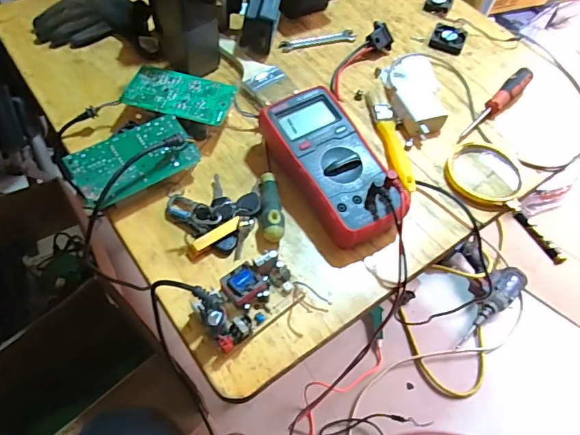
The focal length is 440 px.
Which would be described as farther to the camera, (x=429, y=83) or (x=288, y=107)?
(x=429, y=83)

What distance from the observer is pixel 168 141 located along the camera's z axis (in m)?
0.45

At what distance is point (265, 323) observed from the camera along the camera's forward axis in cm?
40.6

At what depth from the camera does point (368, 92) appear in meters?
0.58

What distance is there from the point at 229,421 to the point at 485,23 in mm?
819

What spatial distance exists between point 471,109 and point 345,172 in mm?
245

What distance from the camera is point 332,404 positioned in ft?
2.89

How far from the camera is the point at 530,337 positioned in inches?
39.33

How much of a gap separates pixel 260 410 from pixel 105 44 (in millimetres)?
688

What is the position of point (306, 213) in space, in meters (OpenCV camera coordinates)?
(0.017, -0.004, 0.472)

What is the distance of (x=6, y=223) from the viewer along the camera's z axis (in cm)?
93.8

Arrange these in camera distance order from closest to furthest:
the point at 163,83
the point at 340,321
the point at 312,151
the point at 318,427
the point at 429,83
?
1. the point at 340,321
2. the point at 312,151
3. the point at 163,83
4. the point at 429,83
5. the point at 318,427

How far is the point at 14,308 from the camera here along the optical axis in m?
0.86

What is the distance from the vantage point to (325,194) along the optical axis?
0.45 metres

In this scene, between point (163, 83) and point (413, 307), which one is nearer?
point (163, 83)

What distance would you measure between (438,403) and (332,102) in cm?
69.4

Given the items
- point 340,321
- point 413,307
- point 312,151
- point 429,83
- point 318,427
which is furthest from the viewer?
point 413,307

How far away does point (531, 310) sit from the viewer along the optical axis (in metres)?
1.03

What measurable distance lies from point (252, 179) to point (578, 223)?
3.413 feet

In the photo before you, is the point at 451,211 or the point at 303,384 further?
the point at 303,384

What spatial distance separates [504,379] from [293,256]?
29.33 inches

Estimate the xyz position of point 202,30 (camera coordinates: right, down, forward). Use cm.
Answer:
(-10.7, -23.0, 53.8)

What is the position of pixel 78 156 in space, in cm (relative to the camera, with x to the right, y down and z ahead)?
(-21.6, -6.3, 44.9)
